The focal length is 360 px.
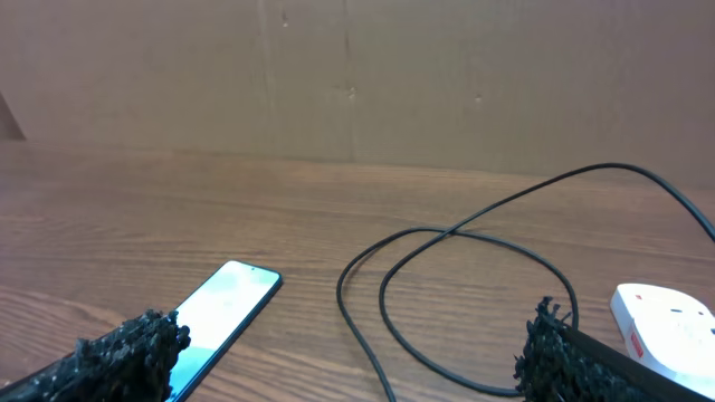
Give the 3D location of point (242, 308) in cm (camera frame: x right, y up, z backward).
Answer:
(-10.6, -10.4, -34.4)

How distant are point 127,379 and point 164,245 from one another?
0.427m

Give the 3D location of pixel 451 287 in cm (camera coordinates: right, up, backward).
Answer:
(9.8, -8.8, -36.3)

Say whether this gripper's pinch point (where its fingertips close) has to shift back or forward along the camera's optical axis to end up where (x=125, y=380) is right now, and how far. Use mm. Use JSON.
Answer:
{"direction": "back", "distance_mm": 21}

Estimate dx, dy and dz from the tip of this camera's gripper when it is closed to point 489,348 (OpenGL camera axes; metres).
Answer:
(0.113, -0.090, -0.205)

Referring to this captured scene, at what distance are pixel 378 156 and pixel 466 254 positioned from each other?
263mm

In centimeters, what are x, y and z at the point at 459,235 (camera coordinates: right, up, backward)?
(12.7, -4.3, -43.6)

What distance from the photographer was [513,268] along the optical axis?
0.381 m

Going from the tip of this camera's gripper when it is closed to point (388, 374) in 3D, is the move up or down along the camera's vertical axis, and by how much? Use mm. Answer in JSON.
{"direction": "down", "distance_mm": 105}

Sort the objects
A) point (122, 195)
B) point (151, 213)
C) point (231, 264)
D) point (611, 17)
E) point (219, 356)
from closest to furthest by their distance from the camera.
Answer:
point (219, 356) < point (231, 264) < point (611, 17) < point (151, 213) < point (122, 195)

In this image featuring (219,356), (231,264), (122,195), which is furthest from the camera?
(122,195)

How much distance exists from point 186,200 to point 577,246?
533mm

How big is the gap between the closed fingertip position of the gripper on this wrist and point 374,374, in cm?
22.1

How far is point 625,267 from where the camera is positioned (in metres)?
0.371

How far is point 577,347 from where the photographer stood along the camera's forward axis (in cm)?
7.5

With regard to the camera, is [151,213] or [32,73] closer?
[151,213]

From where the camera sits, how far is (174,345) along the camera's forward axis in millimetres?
93

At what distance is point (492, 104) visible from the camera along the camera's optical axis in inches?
20.58

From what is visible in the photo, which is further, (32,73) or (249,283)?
(32,73)

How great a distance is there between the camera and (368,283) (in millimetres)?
377

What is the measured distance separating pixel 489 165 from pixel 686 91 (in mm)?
248

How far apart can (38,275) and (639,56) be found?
0.769m

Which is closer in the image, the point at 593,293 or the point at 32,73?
the point at 593,293

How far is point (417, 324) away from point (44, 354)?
337mm

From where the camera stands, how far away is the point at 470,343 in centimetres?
30.7

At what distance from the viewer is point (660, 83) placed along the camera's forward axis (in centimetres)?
45.1

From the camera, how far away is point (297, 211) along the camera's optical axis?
19.90 inches
